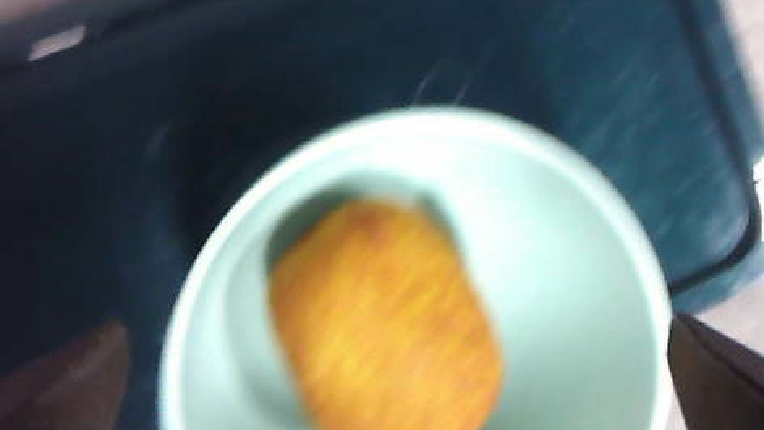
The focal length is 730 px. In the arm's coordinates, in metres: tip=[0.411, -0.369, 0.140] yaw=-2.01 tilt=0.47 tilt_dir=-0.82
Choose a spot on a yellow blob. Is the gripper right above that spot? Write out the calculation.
Yellow blob: pixel (379, 319)
Going straight down, the gripper lands at: (361, 299)
Gap right in the picture ≈ 0.005 m
Gap up in the picture ≈ -0.005 m
Picture right, in the arm's axes = (cos(yaw), sin(yaw)) = (cos(-2.01), sin(-2.01)) = (-0.425, -0.905)
Picture up, in the arm's axes = (-sin(yaw), cos(yaw)) = (0.905, -0.425)
Move = gap right × picture right + gap up × picture up = 0.005 × (-0.425, -0.905) + (-0.005) × (0.905, -0.425) = (-0.007, -0.002) m
Goal = tip + move = (0.411, -0.369) + (-0.007, -0.002) = (0.404, -0.371) m
Length of the move = √((-0.007)² + (-0.002)²) = 0.007 m
Lined up (within 0.02 m)? 0.007 < 0.02, so yes
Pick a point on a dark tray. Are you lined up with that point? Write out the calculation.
Dark tray: pixel (59, 157)
Going straight down, the gripper lands at: (361, 299)
Gap right in the picture ≈ -0.081 m
Gap up in the picture ≈ 0.037 m
Picture right, in the arm's axes = (cos(yaw), sin(yaw)) = (cos(-2.01), sin(-2.01)) = (-0.425, -0.905)
Picture up, in the arm's axes = (-sin(yaw), cos(yaw)) = (0.905, -0.425)
Move = gap right × picture right + gap up × picture up = -0.081 × (-0.425, -0.905) + 0.037 × (0.905, -0.425) = (0.068, 0.058) m
Goal = tip + move = (0.411, -0.369) + (0.068, 0.058) = (0.479, -0.311) m
Length of the move = √(0.068² + 0.058²) = 0.089 m
Lined up (within 0.02 m)? 0.089 ≥ 0.02, so no
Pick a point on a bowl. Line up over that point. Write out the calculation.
Bowl: pixel (556, 249)
Going straight down, the gripper lands at: (361, 299)
Gap right in the picture ≈ 0.054 m
Gap up in the picture ≈ 0.011 m
Picture right, in the arm's axes = (cos(yaw), sin(yaw)) = (cos(-2.01), sin(-2.01)) = (-0.425, -0.905)
Picture up, in the arm's axes = (-sin(yaw), cos(yaw)) = (0.905, -0.425)
Move = gap right × picture right + gap up × picture up = 0.054 × (-0.425, -0.905) + 0.011 × (0.905, -0.425) = (-0.013, -0.054) m
Goal = tip + move = (0.411, -0.369) + (-0.013, -0.054) = (0.398, -0.423) m
Length of the move = √((-0.013)² + (-0.054)²) = 0.056 m
Lined up before moving (within 0.02 m)? 0.056 ≥ 0.02, so no
